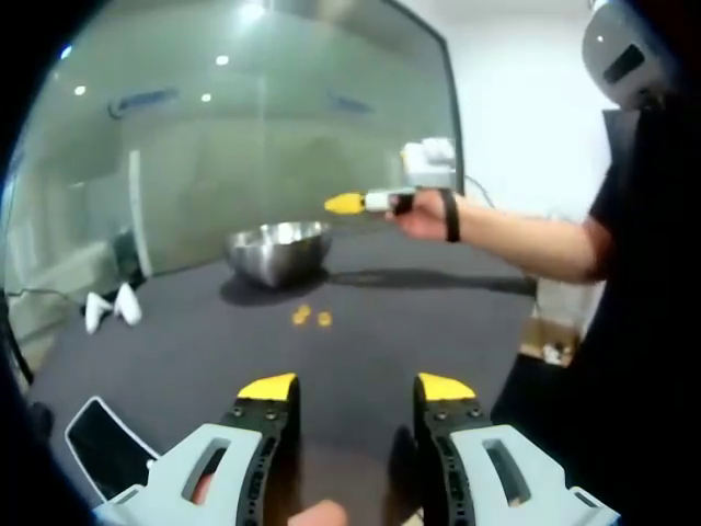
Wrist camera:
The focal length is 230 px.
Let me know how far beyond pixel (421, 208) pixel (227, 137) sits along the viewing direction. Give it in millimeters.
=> ~206 millimeters
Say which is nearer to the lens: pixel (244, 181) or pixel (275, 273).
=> pixel (275, 273)
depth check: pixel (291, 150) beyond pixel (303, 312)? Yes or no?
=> yes
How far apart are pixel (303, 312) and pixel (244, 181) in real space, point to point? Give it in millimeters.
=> ~520 millimeters
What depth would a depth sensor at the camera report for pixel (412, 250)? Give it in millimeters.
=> ~556 millimeters
